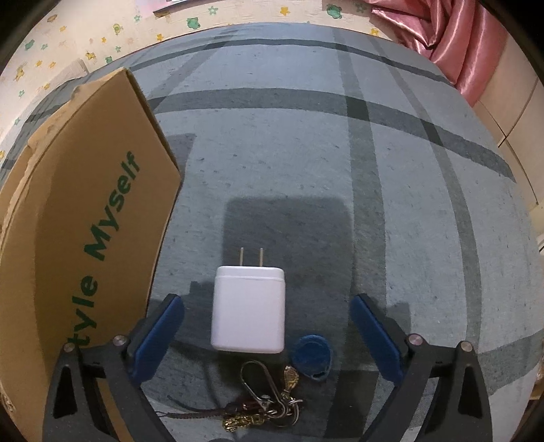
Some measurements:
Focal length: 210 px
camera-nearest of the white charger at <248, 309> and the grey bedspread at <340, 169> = white charger
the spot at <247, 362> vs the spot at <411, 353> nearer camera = spot at <411, 353>
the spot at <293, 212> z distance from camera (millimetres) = 154
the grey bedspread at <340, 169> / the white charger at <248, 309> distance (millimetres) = 136
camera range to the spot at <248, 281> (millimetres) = 117
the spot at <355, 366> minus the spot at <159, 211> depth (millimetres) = -34
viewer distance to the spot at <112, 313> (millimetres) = 91
